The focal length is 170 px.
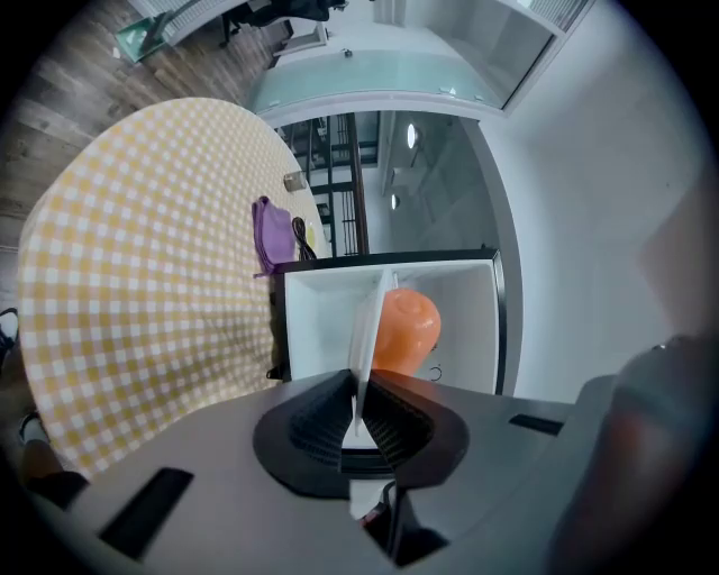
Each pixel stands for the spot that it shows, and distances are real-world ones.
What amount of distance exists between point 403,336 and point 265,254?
0.927ft

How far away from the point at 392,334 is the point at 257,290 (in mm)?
269

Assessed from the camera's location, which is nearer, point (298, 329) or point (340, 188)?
point (298, 329)

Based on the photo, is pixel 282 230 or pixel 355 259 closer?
pixel 355 259

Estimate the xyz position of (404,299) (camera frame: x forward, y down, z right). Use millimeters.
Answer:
(102, 7, 29)

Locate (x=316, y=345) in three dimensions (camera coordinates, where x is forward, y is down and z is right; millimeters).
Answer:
(413, 148, -107)

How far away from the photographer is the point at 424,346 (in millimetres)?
99

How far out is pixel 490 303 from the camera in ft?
0.901

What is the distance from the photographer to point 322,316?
479mm

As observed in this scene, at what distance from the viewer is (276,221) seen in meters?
0.321

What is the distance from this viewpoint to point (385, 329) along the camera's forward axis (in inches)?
3.81

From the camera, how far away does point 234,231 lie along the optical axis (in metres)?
0.219

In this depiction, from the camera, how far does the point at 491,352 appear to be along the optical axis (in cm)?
26.9

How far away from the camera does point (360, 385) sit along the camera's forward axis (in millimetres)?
89

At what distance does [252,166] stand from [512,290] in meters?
1.546

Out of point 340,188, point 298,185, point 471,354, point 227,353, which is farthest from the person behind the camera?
point 340,188

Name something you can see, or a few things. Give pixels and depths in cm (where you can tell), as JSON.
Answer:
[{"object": "carrot", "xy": [404, 326], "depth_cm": 9.6}, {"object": "plate", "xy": [365, 337]}]

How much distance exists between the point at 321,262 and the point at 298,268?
0.046m
